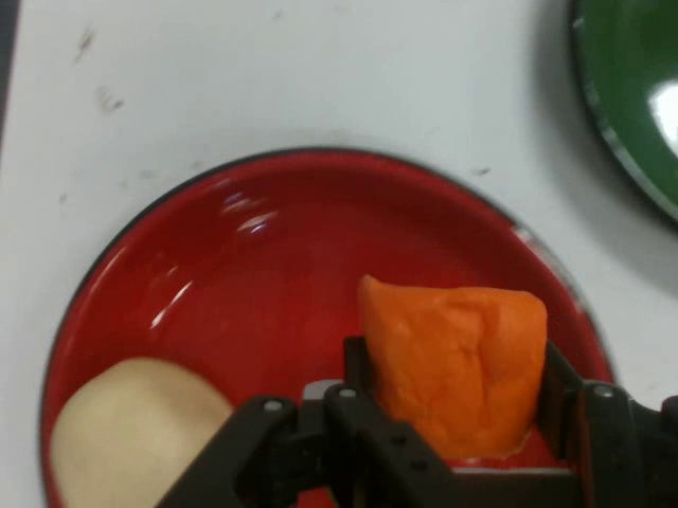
1. What's the distance to pixel (611,289) from the camera position? (Unit: cm) Reply in plain English.
Along the camera's viewing axis, pixel (611,289) is 28.6 cm out.
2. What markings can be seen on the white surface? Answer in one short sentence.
The white surface has a few small dark smudges and scuffs.
3. camera to pixel (110,113) longer than camera to pixel (466,296)?
Yes.
4. What's the front-to-back distance from the orange chunk seen at (457,364) to the yellowish potato seen at (128,428), relative to the camera? (Unit: cm) Reply in plain English.
The difference in camera distance, the yellowish potato seen at (128,428) minus the orange chunk seen at (457,364), is 8.7 cm.
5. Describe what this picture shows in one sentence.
A black gripper holds an orange chunk over a red dish that also has a pale yellowish rounded object in it, with part of a green dish nearby on a white surface.
6. Depth of pixel (43,102) from the viewer? (Unit: cm) Reply in plain English.
From where the picture was taken, pixel (43,102) is about 33.2 cm away.
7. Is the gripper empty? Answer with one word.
No
